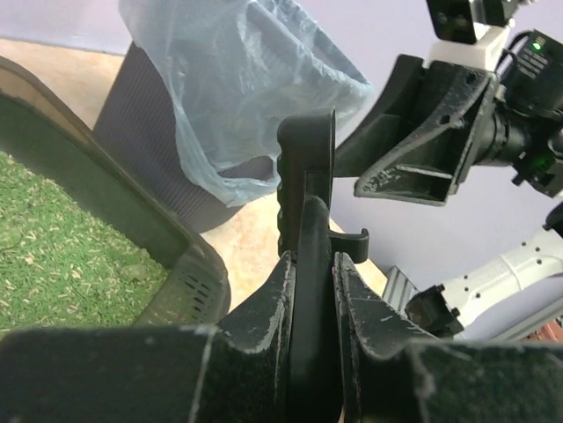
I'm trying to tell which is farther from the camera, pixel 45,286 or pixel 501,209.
Pixel 501,209

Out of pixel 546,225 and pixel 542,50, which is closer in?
Pixel 542,50

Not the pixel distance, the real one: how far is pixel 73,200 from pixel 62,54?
Approx. 33.1cm

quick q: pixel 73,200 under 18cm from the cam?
No

